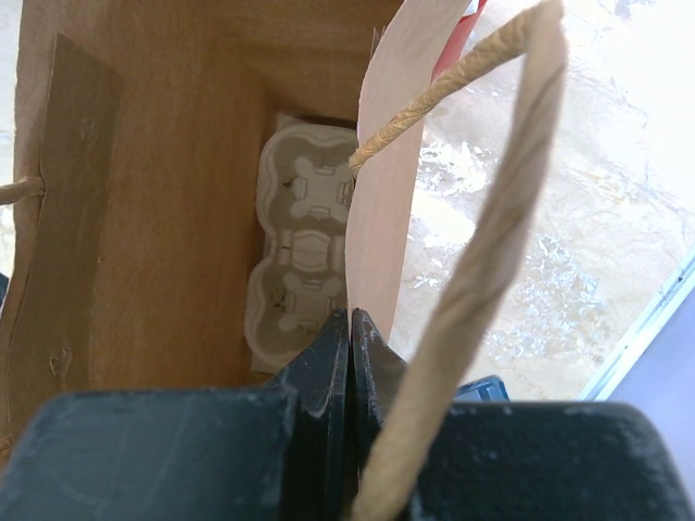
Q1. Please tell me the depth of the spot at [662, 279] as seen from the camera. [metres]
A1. Approx. 0.404 m

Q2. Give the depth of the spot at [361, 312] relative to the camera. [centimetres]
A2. Approx. 13.8 cm

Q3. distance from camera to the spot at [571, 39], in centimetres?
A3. Approx. 38.3 cm

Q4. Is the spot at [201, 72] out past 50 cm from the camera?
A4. No

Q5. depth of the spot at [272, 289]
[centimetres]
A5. Approx. 32.1 cm

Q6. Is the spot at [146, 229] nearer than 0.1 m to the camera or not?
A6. No

